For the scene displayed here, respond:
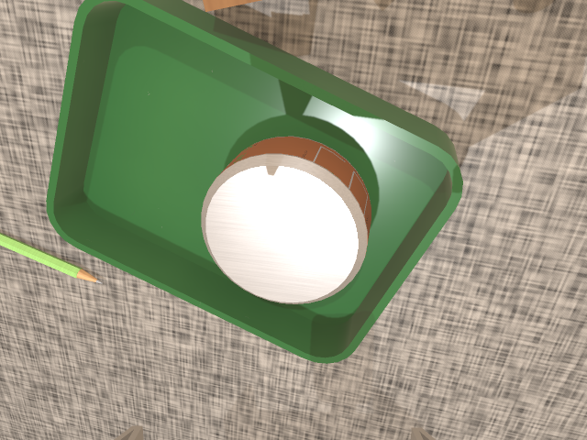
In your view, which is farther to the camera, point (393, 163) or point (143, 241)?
point (143, 241)

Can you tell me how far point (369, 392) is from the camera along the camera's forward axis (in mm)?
321

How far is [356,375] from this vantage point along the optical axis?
1.038ft

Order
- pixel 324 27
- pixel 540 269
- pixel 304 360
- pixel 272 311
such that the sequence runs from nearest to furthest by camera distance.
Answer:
pixel 324 27
pixel 540 269
pixel 272 311
pixel 304 360

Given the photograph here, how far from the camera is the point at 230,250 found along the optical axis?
0.244 meters

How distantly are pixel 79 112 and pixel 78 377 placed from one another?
9.23 inches

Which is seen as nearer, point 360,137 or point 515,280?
point 360,137

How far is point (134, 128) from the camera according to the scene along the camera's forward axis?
0.264m

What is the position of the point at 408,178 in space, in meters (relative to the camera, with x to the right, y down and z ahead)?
(0.059, -0.021, 0.243)

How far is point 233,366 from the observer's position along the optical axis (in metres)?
0.337

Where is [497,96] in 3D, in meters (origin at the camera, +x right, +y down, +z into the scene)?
(0.094, -0.057, 0.219)

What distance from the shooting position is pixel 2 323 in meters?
0.370

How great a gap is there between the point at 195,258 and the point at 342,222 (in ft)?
0.373

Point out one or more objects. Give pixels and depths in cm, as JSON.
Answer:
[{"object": "pencil", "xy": [46, 258], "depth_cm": 31.9}, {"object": "tray", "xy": [186, 129], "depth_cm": 25.7}, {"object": "can", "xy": [288, 220], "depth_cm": 22.9}]

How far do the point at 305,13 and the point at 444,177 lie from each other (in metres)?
0.103

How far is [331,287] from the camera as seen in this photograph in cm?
24.1

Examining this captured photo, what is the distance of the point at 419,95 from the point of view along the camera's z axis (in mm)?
226

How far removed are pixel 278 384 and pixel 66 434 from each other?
0.222m
